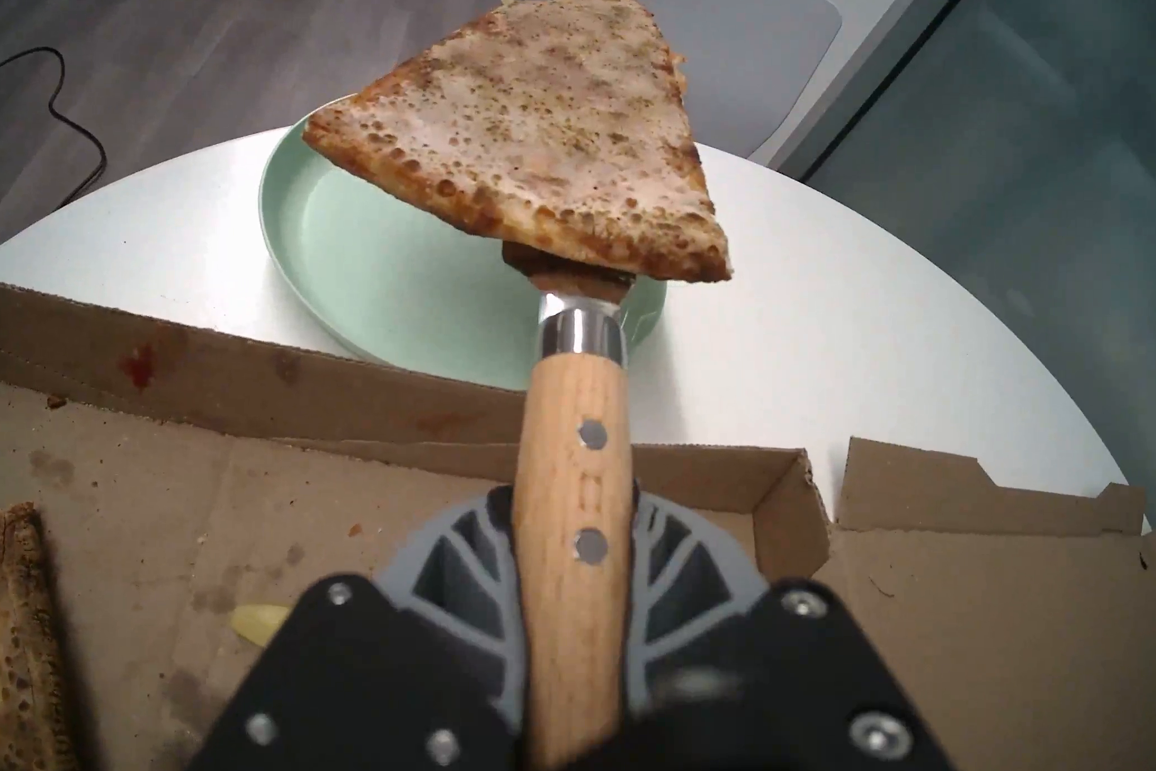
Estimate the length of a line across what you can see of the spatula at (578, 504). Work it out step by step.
Real span ≈ 2.1 cm
Edges: (512, 506), (632, 503)
Span in the image = √((632 - 512)² + (506 - 503)²) = 120 px
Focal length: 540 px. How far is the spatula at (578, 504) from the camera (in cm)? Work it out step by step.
Depth = focal length · real span / span in the image = 540 · 2.1 / 120 = 9.4 cm
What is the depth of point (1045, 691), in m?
0.225
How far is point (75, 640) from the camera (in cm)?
11.6
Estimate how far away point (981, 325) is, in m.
0.422
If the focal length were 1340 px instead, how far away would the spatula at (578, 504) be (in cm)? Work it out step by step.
Depth = focal length · real span / span in the image = 1340 · 2.1 / 120 = 23.4 cm
